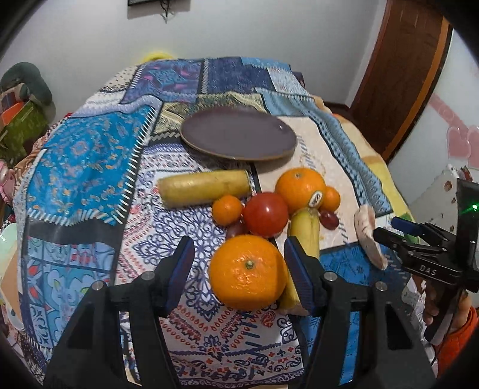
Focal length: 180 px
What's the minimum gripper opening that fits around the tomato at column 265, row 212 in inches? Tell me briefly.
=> Maybe 1.9 inches.
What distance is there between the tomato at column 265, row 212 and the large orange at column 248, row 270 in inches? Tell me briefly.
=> Around 2.7 inches.
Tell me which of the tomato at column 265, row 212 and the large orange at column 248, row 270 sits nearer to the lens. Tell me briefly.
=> The large orange is nearer the lens.
